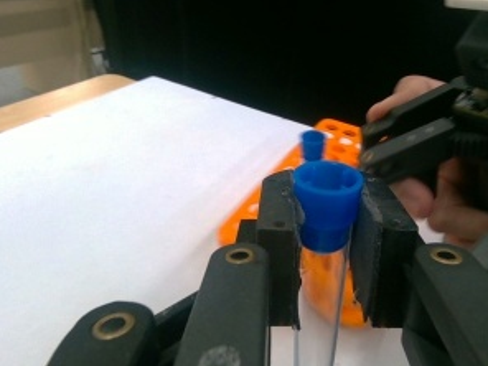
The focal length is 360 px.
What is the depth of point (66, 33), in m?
1.577
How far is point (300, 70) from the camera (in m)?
1.104
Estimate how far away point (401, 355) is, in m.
0.255
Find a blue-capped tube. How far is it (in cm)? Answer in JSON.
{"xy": [323, 259], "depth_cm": 10.0}
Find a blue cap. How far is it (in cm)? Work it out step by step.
Pixel: (328, 182)
Edge pixels: (328, 162), (328, 251)
Apparent size = 251 - 162 = 89 px
Actual size ~ 2.7 cm
Distance = focal length * actual size / apparent size = 360 * 2.7 / 89 = 10.9 cm
